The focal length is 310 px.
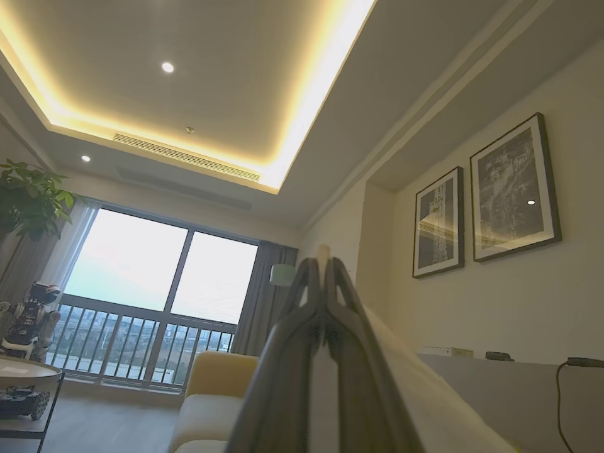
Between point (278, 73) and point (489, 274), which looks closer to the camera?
point (489, 274)

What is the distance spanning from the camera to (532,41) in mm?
1251

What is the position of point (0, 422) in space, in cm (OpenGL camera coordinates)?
(-200.2, -129.9, -196.4)

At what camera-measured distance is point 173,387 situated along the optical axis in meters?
3.46

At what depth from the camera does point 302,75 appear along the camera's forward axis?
2139mm

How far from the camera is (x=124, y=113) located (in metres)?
2.90

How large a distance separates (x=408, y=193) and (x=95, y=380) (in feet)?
12.14

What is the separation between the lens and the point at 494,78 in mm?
1441

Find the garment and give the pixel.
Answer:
[413,376]

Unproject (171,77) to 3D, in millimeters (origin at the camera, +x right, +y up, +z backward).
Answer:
(-978, 1125, -2393)

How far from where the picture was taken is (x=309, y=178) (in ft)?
9.74

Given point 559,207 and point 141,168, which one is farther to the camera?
point 141,168

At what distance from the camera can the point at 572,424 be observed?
663 mm

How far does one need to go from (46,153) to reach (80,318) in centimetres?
183.5

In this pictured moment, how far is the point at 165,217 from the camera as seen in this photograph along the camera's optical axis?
3752 millimetres

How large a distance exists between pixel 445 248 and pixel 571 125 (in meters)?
0.80

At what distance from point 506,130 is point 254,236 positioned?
9.834 ft

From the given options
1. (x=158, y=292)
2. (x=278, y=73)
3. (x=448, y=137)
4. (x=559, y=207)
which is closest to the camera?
(x=559, y=207)
